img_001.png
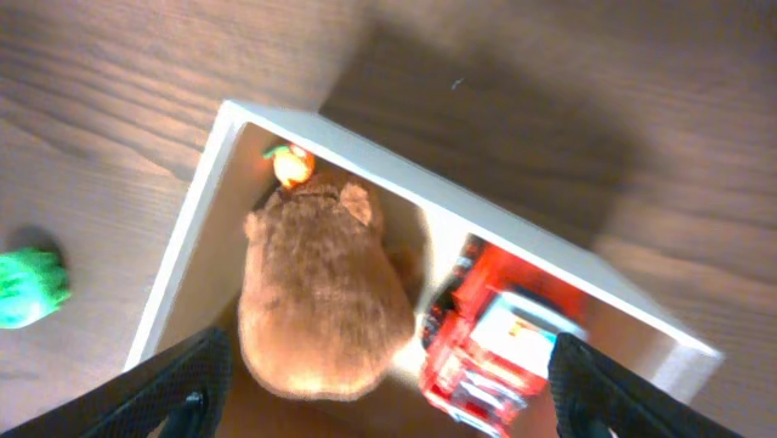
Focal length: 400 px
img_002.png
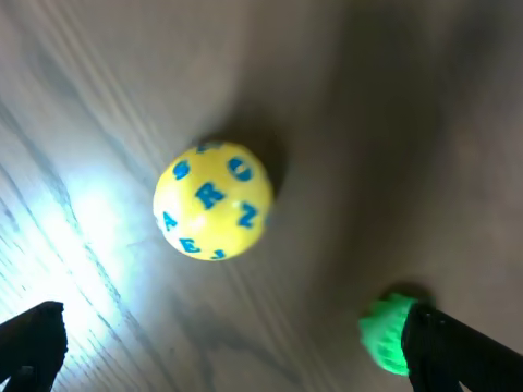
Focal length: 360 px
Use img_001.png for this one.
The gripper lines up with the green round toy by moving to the left.
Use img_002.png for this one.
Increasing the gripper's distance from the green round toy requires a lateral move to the left.
